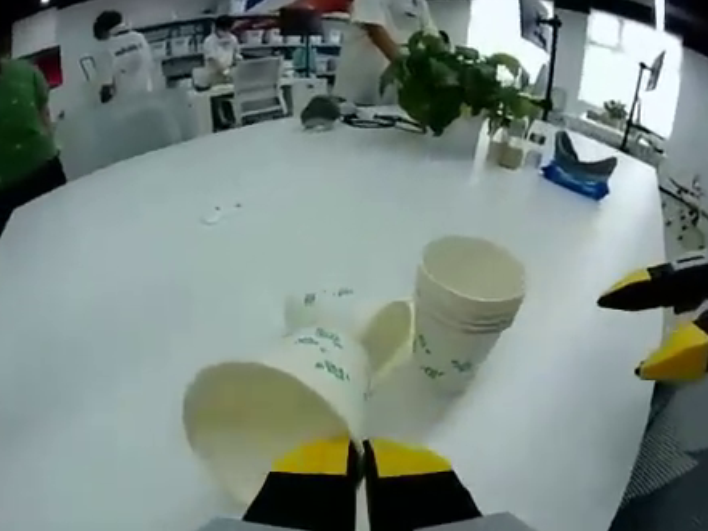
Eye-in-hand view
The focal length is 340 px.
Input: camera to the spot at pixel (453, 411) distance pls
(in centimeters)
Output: The spot at pixel (453, 411) appears at a camera distance of 24.1 cm.
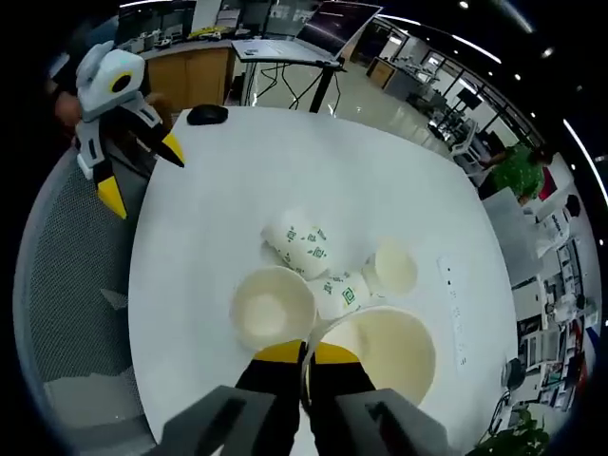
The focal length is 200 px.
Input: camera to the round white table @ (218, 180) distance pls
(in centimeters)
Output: The round white table @ (218, 180) appears at a camera distance of 29.8 cm.
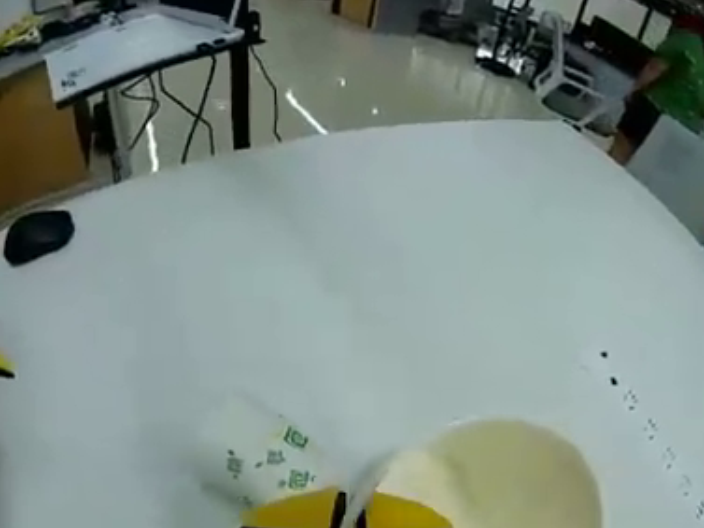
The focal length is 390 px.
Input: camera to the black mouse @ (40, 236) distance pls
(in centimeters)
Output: The black mouse @ (40, 236) appears at a camera distance of 33.8 cm.
